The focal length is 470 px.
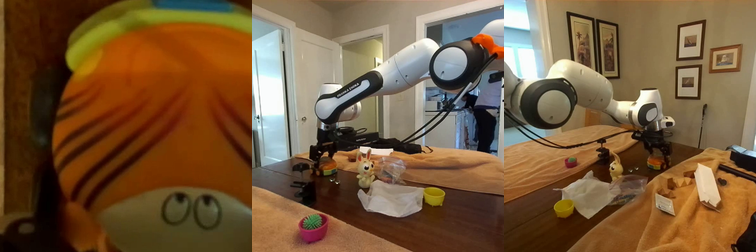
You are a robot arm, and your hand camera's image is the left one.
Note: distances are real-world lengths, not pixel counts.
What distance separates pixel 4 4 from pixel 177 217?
0.296 feet

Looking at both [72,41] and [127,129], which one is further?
[72,41]

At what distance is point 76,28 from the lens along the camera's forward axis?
0.161 metres

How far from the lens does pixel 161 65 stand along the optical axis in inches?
4.97

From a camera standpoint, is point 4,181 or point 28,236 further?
point 4,181

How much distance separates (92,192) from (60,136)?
0.018 meters

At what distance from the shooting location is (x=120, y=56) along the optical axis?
0.129m

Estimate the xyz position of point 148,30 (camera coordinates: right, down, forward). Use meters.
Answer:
(0.006, -0.027, 0.132)

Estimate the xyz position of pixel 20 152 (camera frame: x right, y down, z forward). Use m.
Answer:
(-0.044, 0.011, 0.189)

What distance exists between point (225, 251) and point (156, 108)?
0.043 m

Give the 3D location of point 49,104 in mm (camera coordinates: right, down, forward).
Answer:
(-25, -7, 153)

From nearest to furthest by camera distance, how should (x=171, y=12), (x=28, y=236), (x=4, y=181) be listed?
(x=28, y=236)
(x=171, y=12)
(x=4, y=181)

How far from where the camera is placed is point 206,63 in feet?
0.416

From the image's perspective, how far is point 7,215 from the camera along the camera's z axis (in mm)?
208

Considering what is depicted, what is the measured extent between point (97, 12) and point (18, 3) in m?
0.029

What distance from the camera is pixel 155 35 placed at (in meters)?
0.130

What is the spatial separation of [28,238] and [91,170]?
24 millimetres

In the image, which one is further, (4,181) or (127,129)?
(4,181)

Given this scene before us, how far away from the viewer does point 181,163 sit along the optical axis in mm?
122

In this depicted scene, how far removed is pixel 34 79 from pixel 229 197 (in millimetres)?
76

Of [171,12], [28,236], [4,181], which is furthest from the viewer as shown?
[4,181]

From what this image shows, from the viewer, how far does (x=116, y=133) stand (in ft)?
0.404

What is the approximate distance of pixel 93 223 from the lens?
0.129 m
